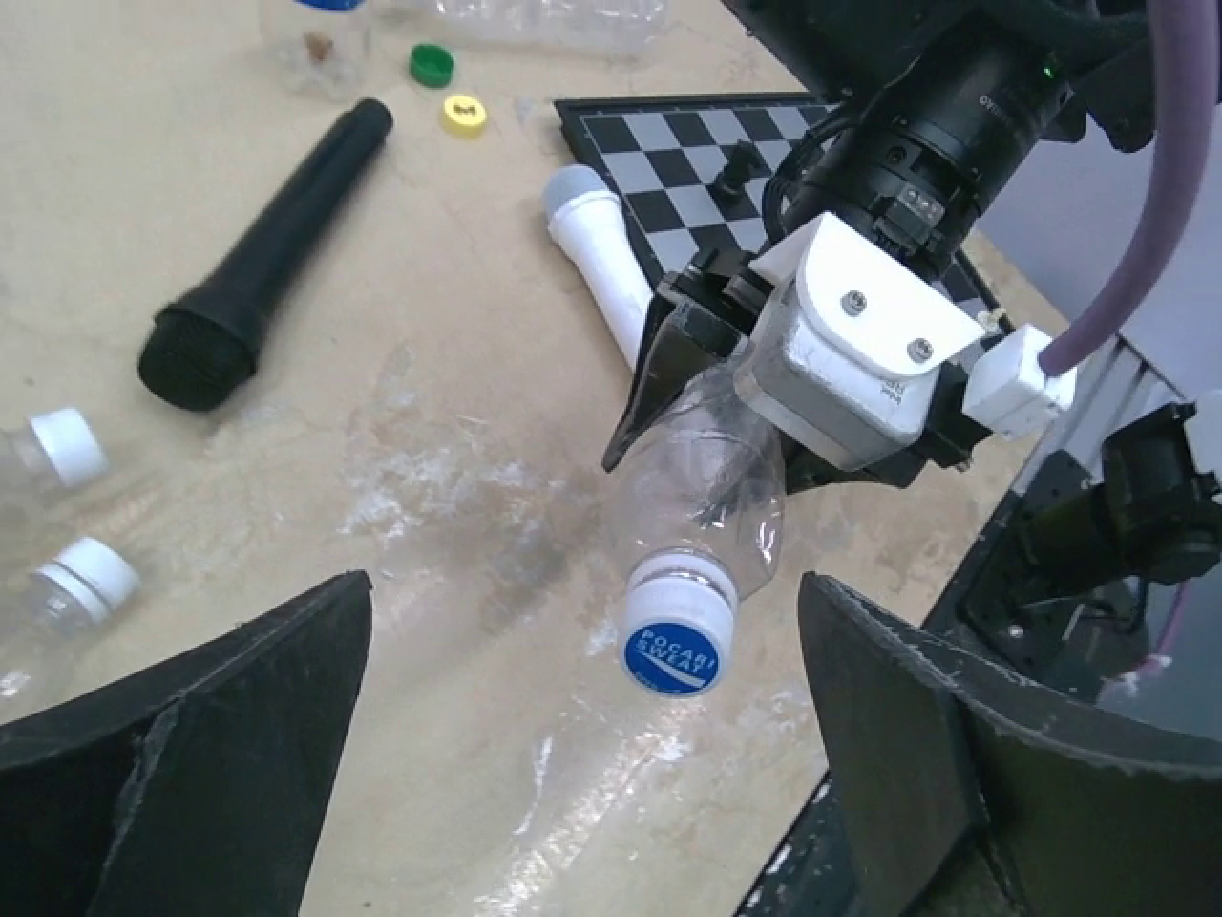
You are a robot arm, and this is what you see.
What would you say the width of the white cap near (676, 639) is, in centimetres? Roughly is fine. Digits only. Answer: 3
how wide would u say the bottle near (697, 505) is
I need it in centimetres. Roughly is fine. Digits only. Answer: 5
